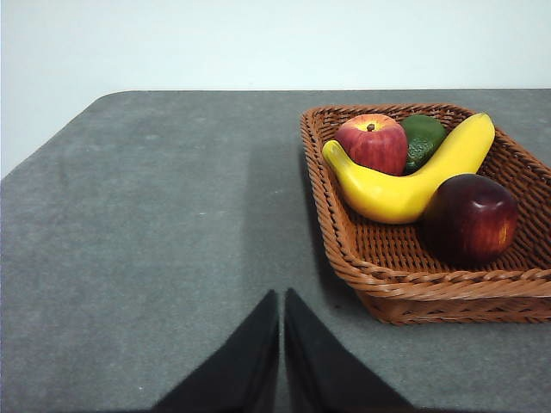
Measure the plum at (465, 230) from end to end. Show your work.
True span: about 6.5 cm
Edges: (450, 262), (491, 180)
Span in the image = sqrt((491 - 450)^2 + (262 - 180)^2) = 92 px
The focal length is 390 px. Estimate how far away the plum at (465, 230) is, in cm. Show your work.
Depth = focal length * true span / span in the image = 390 * 6.5 / 92 = 27.6 cm
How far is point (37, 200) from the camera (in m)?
0.380
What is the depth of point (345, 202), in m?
0.330
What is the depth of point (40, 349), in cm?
24.0
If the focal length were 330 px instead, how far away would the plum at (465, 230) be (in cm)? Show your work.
Depth = focal length * true span / span in the image = 330 * 6.5 / 92 = 23.3 cm
